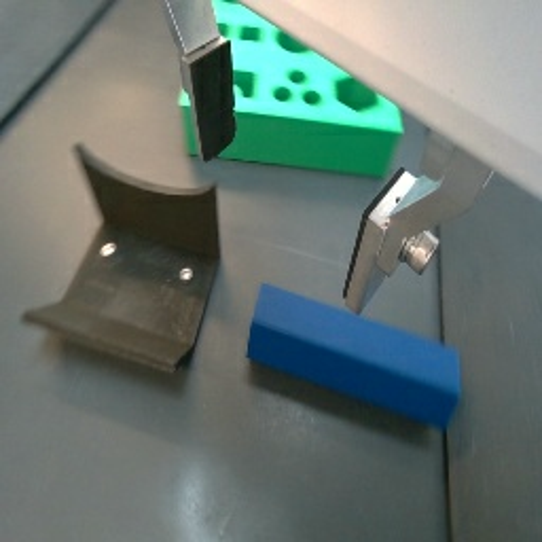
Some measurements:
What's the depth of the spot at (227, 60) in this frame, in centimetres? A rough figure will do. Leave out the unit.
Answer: 15
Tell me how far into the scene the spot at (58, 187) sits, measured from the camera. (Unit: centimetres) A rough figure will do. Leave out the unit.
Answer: 34
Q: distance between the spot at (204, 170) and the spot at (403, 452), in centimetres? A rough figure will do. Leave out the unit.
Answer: 28
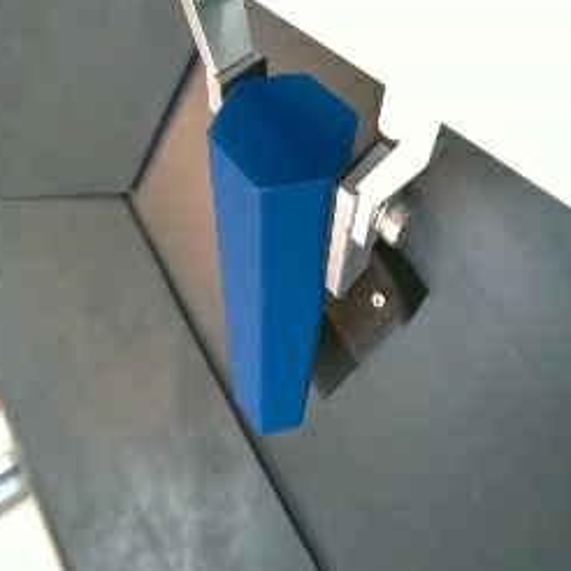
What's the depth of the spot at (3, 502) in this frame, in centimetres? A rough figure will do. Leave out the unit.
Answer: 39
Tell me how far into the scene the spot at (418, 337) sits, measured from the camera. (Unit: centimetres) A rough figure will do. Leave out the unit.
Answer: 30
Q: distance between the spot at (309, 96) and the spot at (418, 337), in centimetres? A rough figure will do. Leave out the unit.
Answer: 22
